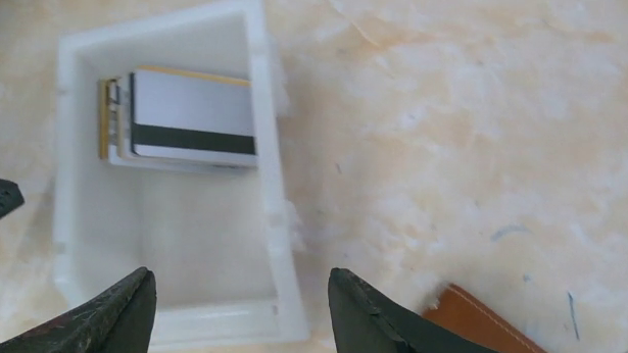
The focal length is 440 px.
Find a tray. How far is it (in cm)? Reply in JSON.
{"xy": [170, 243], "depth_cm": 29.5}
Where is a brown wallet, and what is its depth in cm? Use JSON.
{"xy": [486, 319], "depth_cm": 22.9}
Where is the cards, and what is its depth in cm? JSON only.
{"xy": [190, 120], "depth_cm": 26.3}
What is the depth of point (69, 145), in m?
0.236
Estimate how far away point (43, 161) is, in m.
0.330
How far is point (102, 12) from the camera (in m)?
0.348
